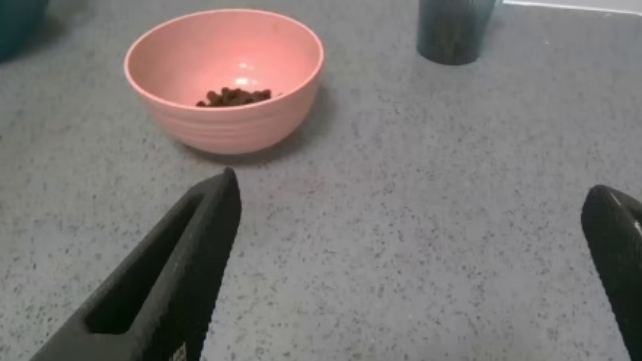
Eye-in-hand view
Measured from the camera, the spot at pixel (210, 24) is 0.43 m away.
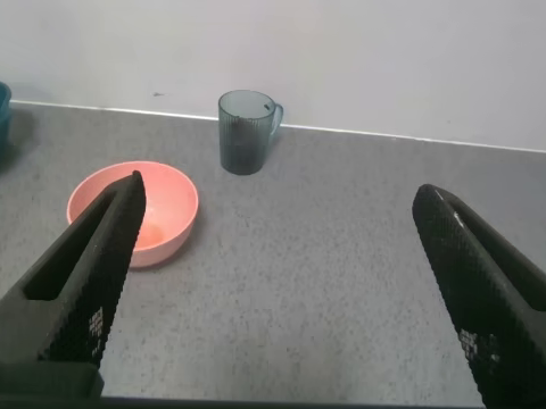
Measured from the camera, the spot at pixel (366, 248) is 0.51 m away.
